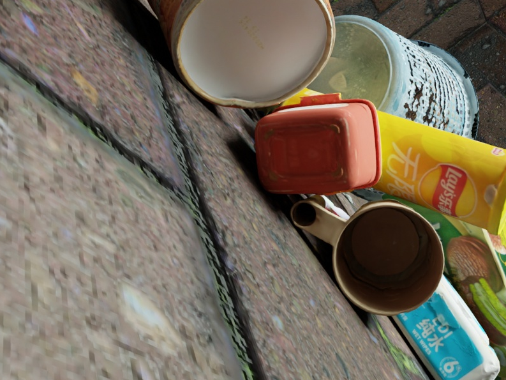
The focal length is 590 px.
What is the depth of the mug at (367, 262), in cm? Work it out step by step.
Edge pixels: (292, 222), (430, 223)
Actual size across the view ≈ 11.6 cm
Apparent size = √((430 - 292)² + (223 - 222)²) = 138 px
Distance = focal length · actual size / apparent size = 590 · 11.6 / 138 = 49.6 cm
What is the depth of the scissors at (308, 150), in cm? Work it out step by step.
Edge pixels: (254, 145), (348, 145)
Actual size across the view ≈ 10.0 cm
Apparent size = 348 - 254 = 94 px
Distance = focal length · actual size / apparent size = 590 · 10.0 / 94 = 62.8 cm
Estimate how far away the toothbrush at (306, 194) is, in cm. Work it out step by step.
Edge pixels: (258, 140), (342, 219)
Actual size across the view ≈ 11.1 cm
Apparent size = √((342 - 258)² + (219 - 140)²) = 115 px
Distance = focal length · actual size / apparent size = 590 · 11.1 / 115 = 56.9 cm
